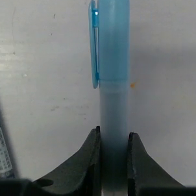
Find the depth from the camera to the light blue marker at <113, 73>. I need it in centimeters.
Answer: Its depth is about 11.4 cm.
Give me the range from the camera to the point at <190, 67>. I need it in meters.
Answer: Around 0.204 m.
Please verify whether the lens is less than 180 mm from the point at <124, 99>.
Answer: yep
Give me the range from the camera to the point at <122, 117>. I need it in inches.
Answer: It's about 4.7 in away.
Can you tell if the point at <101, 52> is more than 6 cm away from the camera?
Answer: yep
